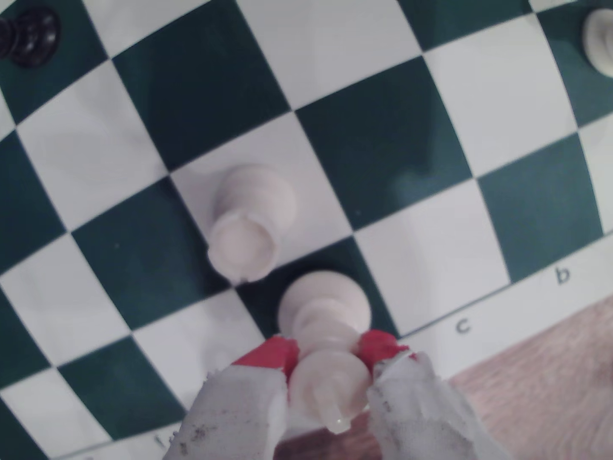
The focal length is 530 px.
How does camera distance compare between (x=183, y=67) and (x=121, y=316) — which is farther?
(x=121, y=316)

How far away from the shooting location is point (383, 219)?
13.7cm

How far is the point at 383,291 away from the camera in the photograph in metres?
0.14

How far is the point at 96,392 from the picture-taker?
0.15 m

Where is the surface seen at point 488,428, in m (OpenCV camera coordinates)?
(0.064, 0.070, 0.165)

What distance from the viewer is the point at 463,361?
0.15m

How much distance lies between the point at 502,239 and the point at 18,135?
0.14m

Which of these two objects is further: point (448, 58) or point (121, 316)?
point (121, 316)

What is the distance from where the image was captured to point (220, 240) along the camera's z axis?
10.6 cm

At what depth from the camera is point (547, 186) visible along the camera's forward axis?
0.443 ft

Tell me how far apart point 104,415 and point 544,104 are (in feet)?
0.56

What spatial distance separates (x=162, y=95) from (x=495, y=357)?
0.13m

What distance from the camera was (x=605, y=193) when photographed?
0.445 ft

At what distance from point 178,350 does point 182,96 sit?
0.07m

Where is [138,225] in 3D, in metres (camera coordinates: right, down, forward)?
(-0.045, -0.001, 0.137)

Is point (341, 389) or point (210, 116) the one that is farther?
point (210, 116)

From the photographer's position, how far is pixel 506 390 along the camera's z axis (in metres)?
0.16
